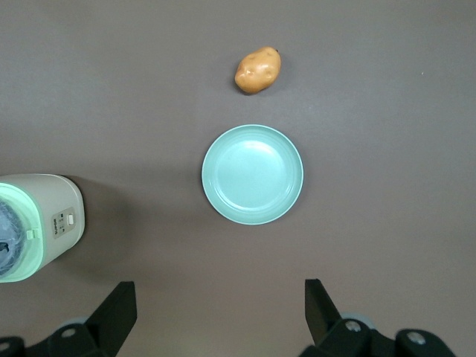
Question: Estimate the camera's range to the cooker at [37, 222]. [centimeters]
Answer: 43.8 cm.

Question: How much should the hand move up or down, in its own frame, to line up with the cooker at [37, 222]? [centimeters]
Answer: 5.0 cm down.

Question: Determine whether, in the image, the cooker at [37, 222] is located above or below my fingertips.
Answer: Above.

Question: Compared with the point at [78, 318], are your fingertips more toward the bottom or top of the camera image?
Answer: Top.

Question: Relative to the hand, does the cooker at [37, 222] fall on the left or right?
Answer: Left.

